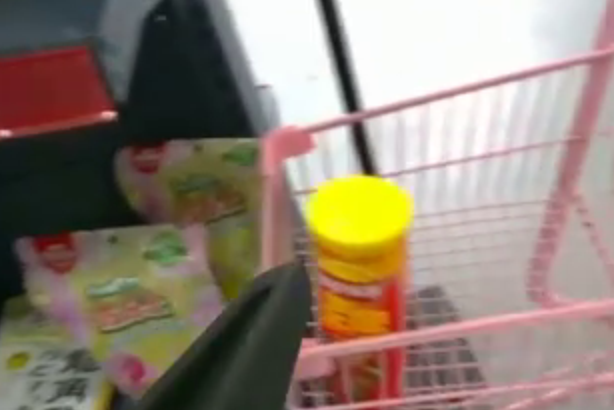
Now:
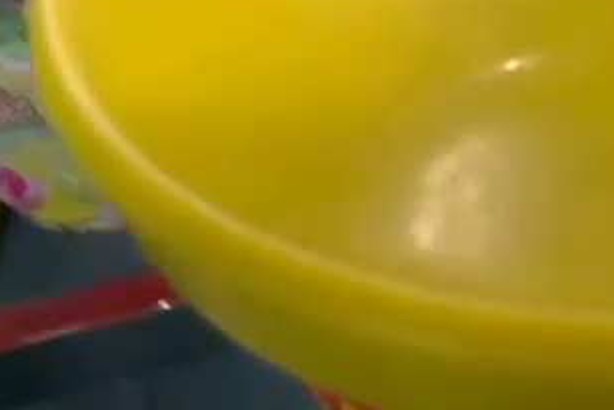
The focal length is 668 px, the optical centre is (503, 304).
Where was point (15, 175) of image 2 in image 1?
[137, 361]
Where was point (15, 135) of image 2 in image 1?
[145, 326]
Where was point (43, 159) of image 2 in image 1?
[165, 347]
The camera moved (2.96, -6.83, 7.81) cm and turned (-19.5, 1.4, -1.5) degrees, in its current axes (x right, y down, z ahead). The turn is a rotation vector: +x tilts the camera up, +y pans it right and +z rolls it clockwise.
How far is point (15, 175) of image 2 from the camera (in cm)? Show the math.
In image 1: (137, 361)
Lens distortion: small
Corrected for the turn = (137, 361) rotated by (19.5, -1.4, 1.5) degrees = (105, 118)
Disparity in x = 105 - 15 = 90 px
Pixels from centre = 105 - 503 = -398 px
Depth = (focal length * move right - pixels from centre * move ahead) / disparity = (668 * 2.96 - (-398) * 7.81) / 90 = (1977.28 - (-3108.38)) / 90 = 5085.66 / 90 = 56.5 cm
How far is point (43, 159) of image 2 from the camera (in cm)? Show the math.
In image 1: (165, 347)
Lens distortion: small
Corrected for the turn = (165, 347) rotated by (19.5, -1.4, 1.5) degrees = (132, 104)
Disparity in x = 132 - 43 = 89 px
Pixels from centre = 132 - 503 = -371 px
Depth = (focal length * move right - pixels from centre * move ahead) / disparity = (668 * 2.96 - (-371) * 7.81) / 89 = (1977.28 - (-2897.51)) / 89 = 4874.79 / 89 = 54.8 cm
